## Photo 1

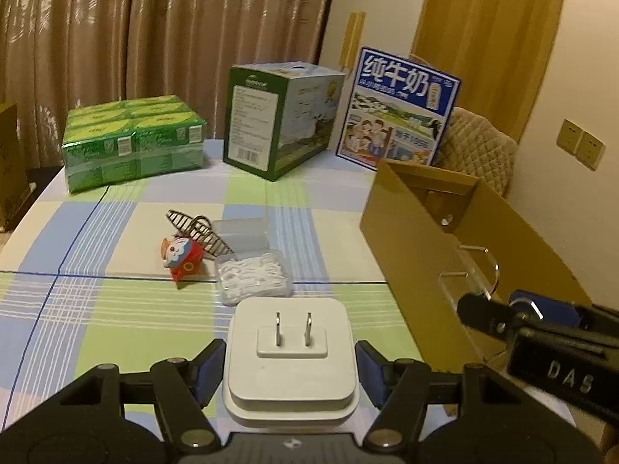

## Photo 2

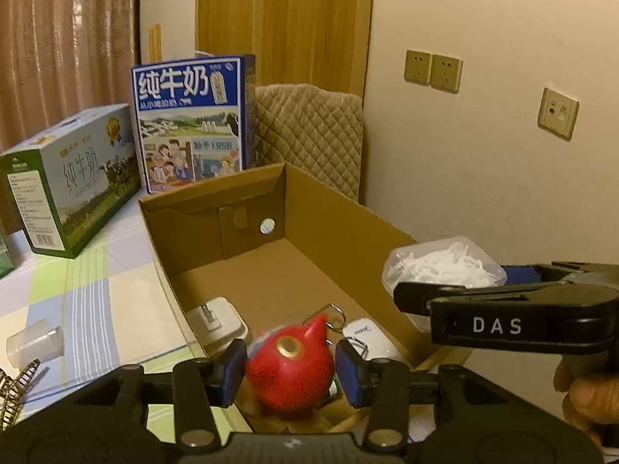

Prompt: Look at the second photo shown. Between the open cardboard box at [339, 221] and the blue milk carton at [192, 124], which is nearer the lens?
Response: the open cardboard box

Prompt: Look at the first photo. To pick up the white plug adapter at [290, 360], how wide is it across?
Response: 5.1 centimeters

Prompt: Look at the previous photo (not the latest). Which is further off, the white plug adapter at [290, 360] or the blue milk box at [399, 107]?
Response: the blue milk box

